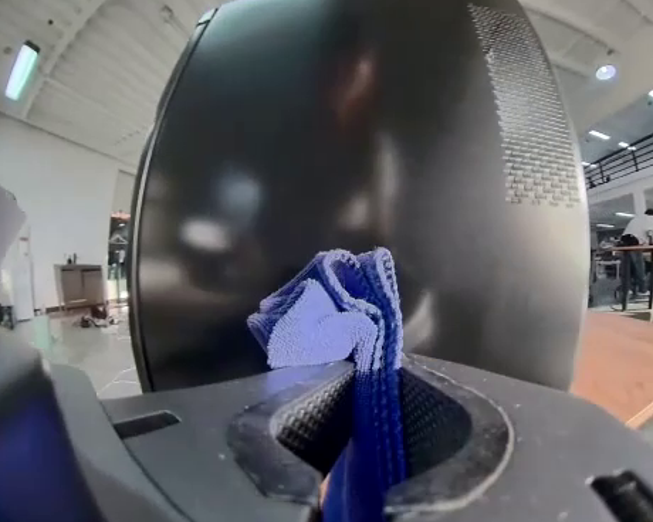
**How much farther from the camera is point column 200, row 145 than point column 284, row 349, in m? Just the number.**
0.048

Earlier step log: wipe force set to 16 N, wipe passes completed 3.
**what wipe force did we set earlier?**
The wipe force was set to 16 N.

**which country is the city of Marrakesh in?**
Marrakesh is in Morocco.

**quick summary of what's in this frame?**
A gripper is holding a folded blue cloth up against a large, shiny dark panel with a perforated patch, inside a big white-walled room.

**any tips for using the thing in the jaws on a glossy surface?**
Keep it folded and wipe with light, even pressure so the gripper itself doesn't scrape the surface.

